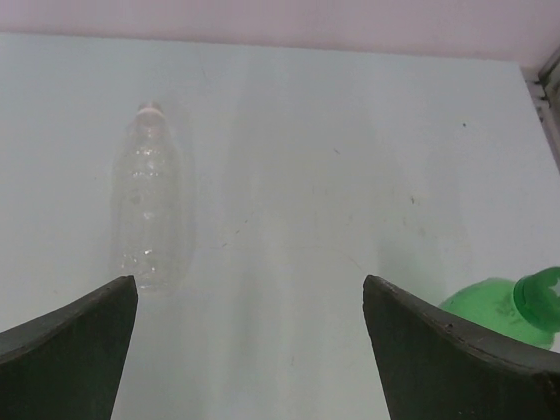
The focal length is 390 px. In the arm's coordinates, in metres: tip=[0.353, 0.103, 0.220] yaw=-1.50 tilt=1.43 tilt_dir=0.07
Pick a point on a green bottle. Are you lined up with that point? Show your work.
Green bottle: at (525, 309)
Where the gripper would land if it went straight down: (251, 387)
Error right in the picture ≈ 0.149 m
Error up in the picture ≈ 0.015 m
Picture right, in the arm's axes = (cos(yaw), sin(yaw)) = (cos(-1.50), sin(-1.50)) = (0.071, -0.997)
Picture up, in the arm's axes = (-sin(yaw), cos(yaw)) = (0.997, 0.071)
Move = error right × picture right + error up × picture up = 0.149 × (0.071, -0.997) + 0.015 × (0.997, 0.071) = (0.026, -0.147) m
Target = tip + move = (0.353, 0.103) + (0.026, -0.147) = (0.379, -0.044) m
Length of the move = √(0.026² + (-0.147)²) = 0.149 m
Lined up (within 0.02 m)? 0.149 ≥ 0.02, so no
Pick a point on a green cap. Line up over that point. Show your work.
Green cap: at (539, 292)
Where the gripper would land if it went straight down: (251, 387)
Error right in the picture ≈ 0.152 m
Error up in the picture ≈ 0.020 m
Picture right, in the arm's axes = (cos(yaw), sin(yaw)) = (cos(-1.50), sin(-1.50)) = (0.071, -0.997)
Picture up, in the arm's axes = (-sin(yaw), cos(yaw)) = (0.997, 0.071)
Move = error right × picture right + error up × picture up = 0.152 × (0.071, -0.997) + 0.020 × (0.997, 0.071) = (0.031, -0.150) m
Target = tip + move = (0.353, 0.103) + (0.031, -0.150) = (0.384, -0.047) m
Length of the move = √(0.031² + (-0.150)²) = 0.153 m
Lined up already (within 0.02 m)? 0.153 ≥ 0.02, so no
